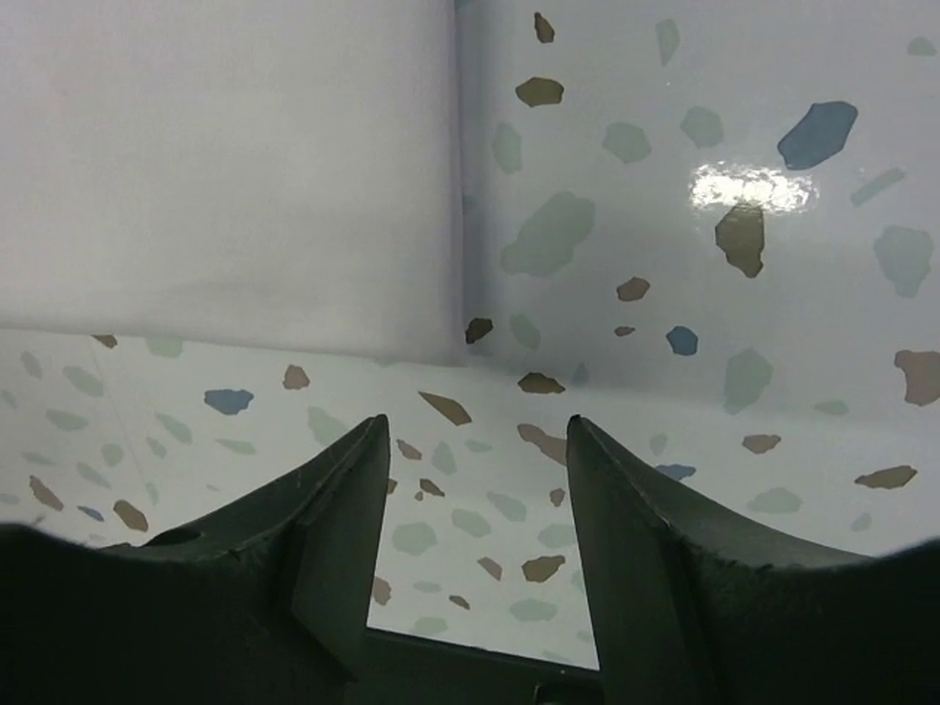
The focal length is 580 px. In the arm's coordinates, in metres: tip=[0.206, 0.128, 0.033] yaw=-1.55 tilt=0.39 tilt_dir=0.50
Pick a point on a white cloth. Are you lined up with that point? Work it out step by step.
White cloth: pixel (229, 169)
Spot straight below the gripper: (494, 376)
Gap right in the picture ~ -0.071 m
Gap up in the picture ~ 0.057 m
Picture right, in the arm's axes = (cos(yaw), sin(yaw)) = (cos(-1.55), sin(-1.55)) = (0.021, -1.000)
Picture up, in the arm's axes = (-sin(yaw), cos(yaw)) = (1.000, 0.021)
Move = gap right * picture right + gap up * picture up = -0.071 * (0.021, -1.000) + 0.057 * (1.000, 0.021) = (0.056, 0.072) m
Goal = tip + move = (0.206, 0.128) + (0.056, 0.072) = (0.262, 0.200) m
Length of the move = sqrt(0.056**2 + 0.072**2) = 0.091 m
Lined up (within 0.02 m)? 0.091 >= 0.02, so no
